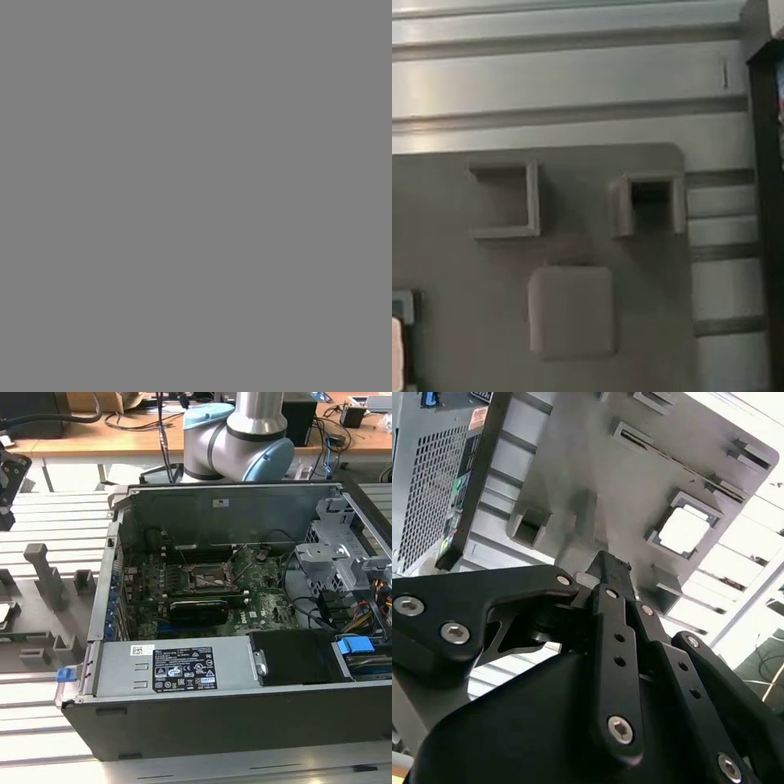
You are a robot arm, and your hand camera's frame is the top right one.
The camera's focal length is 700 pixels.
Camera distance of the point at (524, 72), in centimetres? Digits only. 37.3
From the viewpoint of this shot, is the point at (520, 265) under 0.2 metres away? nope
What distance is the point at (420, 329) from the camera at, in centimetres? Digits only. 35.4
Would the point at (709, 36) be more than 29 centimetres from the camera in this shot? yep
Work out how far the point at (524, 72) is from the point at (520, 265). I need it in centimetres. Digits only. 10.3
